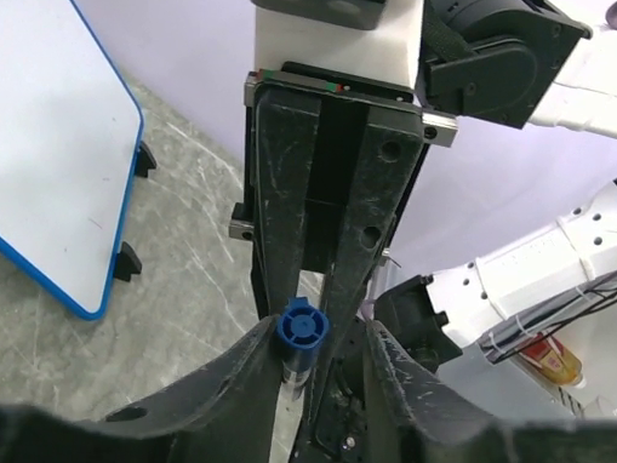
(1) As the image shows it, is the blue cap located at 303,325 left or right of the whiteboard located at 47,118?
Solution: right
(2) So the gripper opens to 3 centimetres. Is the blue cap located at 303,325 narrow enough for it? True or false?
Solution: true
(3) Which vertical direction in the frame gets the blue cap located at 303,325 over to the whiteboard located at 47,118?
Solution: up
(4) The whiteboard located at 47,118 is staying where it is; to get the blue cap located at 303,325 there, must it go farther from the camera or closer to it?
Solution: farther
